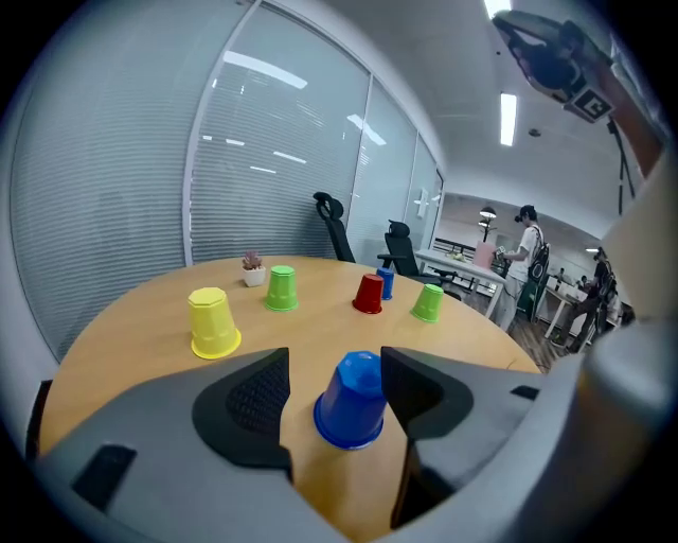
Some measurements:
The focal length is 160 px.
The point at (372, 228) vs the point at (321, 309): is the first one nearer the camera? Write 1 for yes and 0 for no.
0
